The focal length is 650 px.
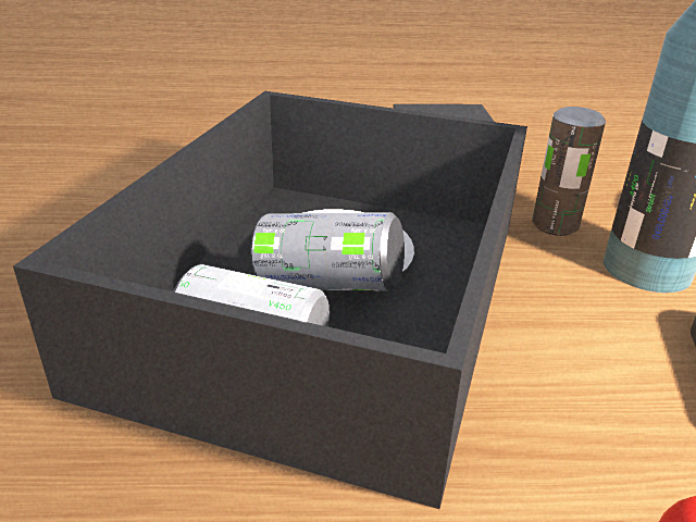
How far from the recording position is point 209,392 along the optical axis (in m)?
0.432

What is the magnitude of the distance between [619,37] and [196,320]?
4.822 feet

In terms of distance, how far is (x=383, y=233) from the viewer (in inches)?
20.39

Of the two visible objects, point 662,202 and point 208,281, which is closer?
point 208,281

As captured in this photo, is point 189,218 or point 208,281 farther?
point 189,218

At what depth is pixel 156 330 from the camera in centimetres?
41.8

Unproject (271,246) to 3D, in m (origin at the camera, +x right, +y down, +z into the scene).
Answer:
(-0.065, -0.012, 0.546)

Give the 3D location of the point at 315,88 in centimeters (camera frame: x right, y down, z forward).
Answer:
(-5.7, -30.6, 114.7)

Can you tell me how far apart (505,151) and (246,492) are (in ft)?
1.447

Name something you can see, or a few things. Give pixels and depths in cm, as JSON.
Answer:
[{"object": "can", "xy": [330, 250], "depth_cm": 52.8}]

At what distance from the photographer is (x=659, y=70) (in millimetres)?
565

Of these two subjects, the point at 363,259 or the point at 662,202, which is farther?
the point at 662,202

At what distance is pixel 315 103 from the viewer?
0.728 m

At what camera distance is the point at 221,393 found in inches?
16.89

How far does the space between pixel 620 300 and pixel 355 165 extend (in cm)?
32.3

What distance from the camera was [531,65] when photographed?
51.53 inches

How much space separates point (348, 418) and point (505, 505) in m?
0.122

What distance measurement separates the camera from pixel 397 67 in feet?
4.167
